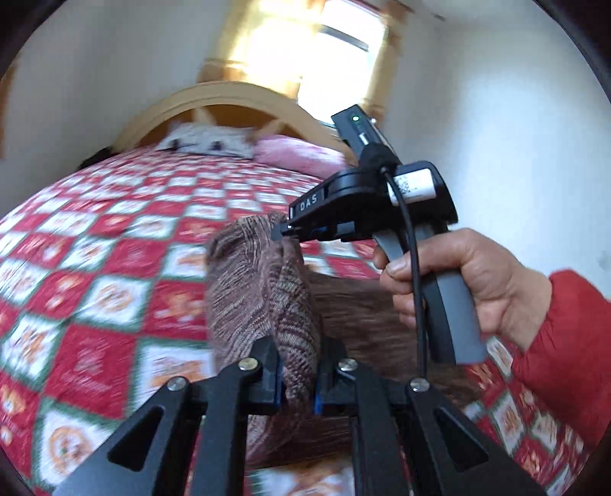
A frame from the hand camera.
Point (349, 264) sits 0.45 m from the camera.
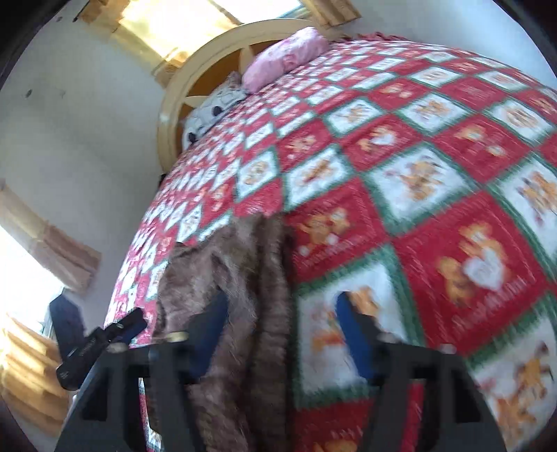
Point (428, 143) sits 0.17 m from the camera.
